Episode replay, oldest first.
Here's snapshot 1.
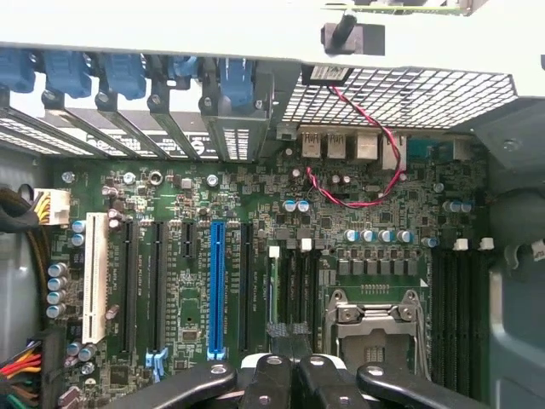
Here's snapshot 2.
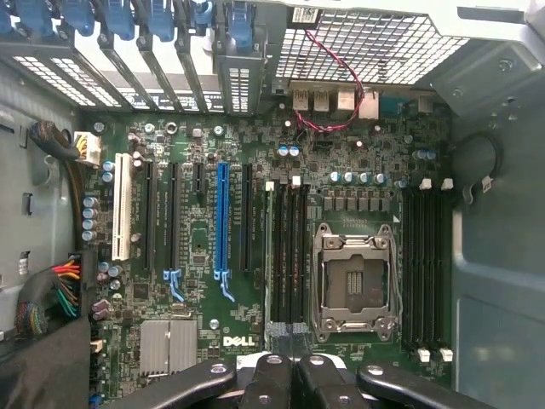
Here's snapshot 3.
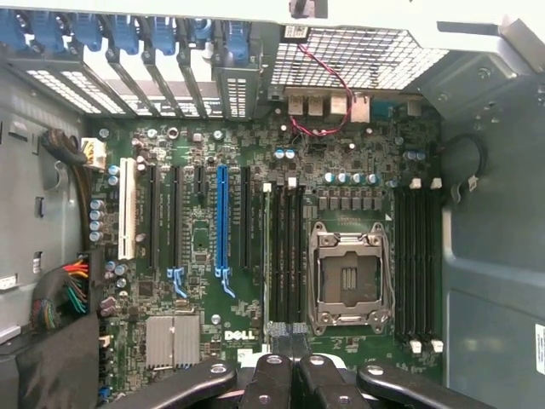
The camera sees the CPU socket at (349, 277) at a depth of 307 mm.
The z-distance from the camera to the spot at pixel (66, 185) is 267 mm.
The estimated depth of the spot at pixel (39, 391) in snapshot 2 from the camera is 190 mm.
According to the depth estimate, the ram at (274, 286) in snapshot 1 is 214 mm from the camera.
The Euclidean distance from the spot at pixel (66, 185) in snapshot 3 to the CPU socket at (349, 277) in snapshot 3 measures 252 mm.
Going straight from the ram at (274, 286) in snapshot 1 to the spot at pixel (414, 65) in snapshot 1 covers 152 mm.
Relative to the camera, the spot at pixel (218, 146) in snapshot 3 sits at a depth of 305 mm.
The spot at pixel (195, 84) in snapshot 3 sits 226 mm from the camera.
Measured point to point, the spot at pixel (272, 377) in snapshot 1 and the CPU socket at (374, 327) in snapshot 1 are 174 mm apart.
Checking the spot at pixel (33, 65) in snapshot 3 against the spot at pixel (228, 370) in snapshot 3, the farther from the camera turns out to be the spot at pixel (33, 65) in snapshot 3.
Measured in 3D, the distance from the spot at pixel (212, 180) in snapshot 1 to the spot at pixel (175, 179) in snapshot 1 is 27 mm.
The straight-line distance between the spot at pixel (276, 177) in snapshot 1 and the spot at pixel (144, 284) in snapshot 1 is 121 mm.
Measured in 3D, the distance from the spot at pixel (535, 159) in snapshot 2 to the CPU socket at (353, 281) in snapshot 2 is 159 mm.
